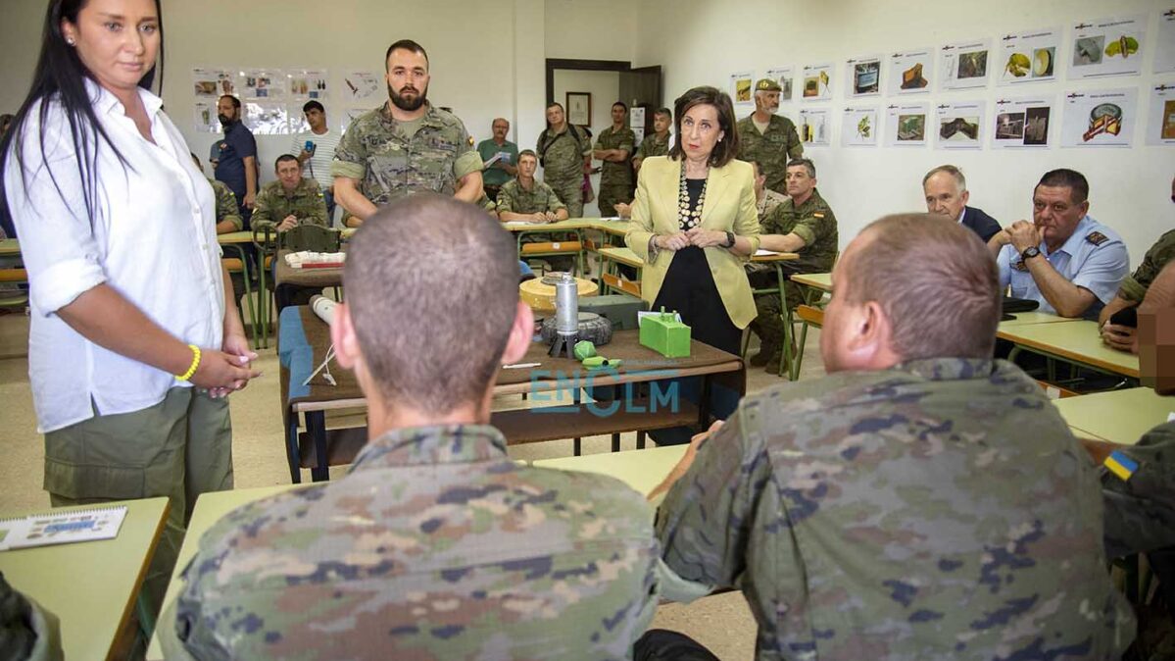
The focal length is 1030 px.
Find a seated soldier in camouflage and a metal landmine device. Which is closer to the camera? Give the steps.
Seated soldier in camouflage: pixel (428, 489), depth ≈ 112.5 cm
Metal landmine device: pixel (565, 317), depth ≈ 235.6 cm
Comparison: 112.5 < 235.6
Closer to the camera: seated soldier in camouflage
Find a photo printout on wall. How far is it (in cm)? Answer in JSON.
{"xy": [1100, 118], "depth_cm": 398.6}
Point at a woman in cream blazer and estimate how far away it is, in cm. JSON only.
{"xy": [715, 233], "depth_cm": 283.6}
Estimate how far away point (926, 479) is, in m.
1.261
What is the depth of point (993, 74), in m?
4.474
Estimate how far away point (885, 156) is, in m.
5.178
